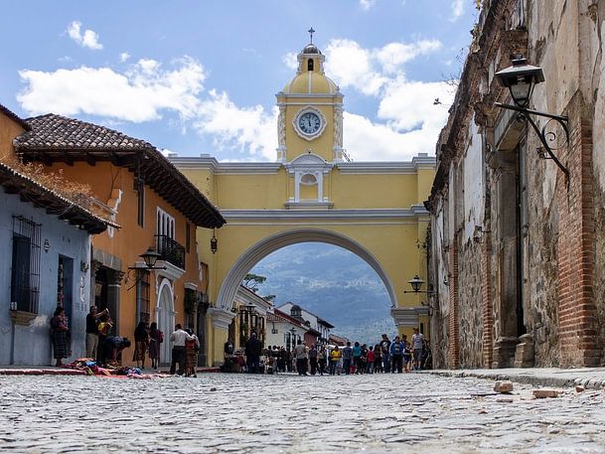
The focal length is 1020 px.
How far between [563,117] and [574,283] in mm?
1597

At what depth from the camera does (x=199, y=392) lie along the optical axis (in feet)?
31.3

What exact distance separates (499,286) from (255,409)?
30.6ft

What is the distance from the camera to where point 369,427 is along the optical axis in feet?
14.6

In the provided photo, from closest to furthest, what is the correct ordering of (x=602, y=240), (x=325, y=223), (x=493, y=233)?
(x=602, y=240) → (x=493, y=233) → (x=325, y=223)

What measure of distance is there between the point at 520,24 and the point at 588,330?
17.7ft

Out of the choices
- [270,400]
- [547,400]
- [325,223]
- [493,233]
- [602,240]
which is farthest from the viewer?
[325,223]

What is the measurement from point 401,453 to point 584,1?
697 cm

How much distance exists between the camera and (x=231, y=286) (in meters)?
39.3

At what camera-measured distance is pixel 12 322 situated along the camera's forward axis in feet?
53.4

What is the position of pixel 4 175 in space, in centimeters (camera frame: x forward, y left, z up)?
(1502, 433, 75)

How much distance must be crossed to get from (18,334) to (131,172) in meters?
8.48

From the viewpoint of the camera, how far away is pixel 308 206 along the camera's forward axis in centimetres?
3911

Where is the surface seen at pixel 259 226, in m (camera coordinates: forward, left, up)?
(39.07, 1.62, 0.04)

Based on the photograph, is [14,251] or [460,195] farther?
[460,195]

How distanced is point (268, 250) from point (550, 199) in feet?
97.2

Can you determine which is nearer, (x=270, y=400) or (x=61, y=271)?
(x=270, y=400)

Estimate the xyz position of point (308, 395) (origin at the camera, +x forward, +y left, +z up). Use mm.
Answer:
(8268, -48, -1363)

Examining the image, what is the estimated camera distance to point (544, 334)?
11.6m

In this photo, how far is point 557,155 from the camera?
10.6 metres

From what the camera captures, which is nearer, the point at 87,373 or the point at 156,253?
the point at 87,373

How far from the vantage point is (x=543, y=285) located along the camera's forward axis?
11662 mm

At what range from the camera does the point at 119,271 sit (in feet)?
75.9
